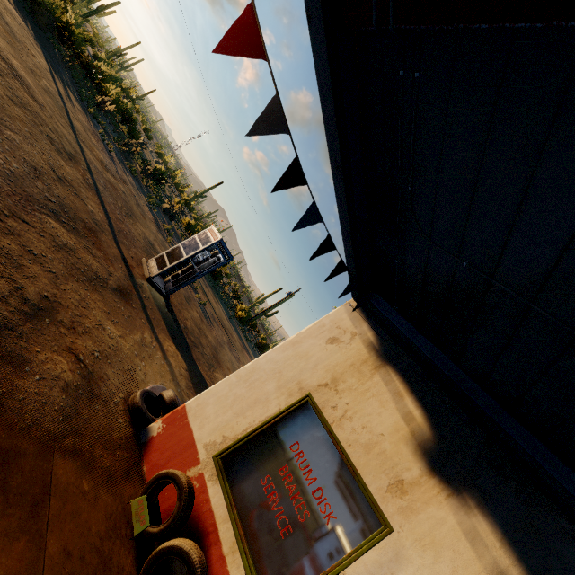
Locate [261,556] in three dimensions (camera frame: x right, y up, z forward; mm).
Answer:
(-284, -2980, 3184)

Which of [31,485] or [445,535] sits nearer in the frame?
[31,485]

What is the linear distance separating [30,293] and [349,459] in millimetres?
4667

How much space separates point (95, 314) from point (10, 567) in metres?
3.67

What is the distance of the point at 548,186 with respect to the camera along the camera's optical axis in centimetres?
168

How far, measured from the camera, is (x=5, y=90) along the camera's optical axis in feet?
22.3

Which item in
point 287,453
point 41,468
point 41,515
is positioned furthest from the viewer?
point 287,453

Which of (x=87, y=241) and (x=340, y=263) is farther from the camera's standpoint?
(x=87, y=241)

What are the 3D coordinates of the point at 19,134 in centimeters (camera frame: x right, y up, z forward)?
(-582, 332, 624)

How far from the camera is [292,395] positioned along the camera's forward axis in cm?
418

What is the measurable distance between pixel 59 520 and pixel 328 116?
4475mm

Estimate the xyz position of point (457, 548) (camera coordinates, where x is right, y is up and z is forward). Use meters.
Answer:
(1.66, -2.54, 2.80)

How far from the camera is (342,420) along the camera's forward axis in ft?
12.5

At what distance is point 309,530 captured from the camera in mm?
3219

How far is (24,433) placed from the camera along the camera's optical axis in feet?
9.12

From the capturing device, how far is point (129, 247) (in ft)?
30.7

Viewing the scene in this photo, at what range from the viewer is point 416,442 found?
11.3ft

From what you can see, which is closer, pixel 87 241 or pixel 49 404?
pixel 49 404

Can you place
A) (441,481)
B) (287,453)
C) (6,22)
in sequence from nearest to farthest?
(441,481), (287,453), (6,22)

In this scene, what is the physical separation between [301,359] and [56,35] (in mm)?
24886

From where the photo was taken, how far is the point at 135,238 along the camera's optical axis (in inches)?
415

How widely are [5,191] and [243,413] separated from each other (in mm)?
5218

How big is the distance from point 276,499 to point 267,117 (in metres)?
4.10
